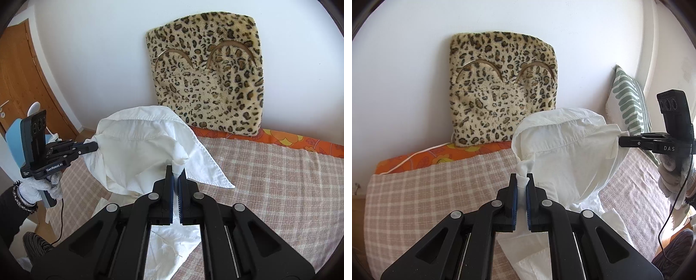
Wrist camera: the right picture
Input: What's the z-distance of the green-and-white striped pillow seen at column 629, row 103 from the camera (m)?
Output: 0.571 m
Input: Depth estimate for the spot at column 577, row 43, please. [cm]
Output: 39.4 cm
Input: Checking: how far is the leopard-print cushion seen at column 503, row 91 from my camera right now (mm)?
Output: 362 mm
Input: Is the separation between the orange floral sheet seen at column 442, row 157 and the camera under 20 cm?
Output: No
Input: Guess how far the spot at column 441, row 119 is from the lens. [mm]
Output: 362 mm
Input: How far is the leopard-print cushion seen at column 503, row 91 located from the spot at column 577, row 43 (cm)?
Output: 38.4 cm
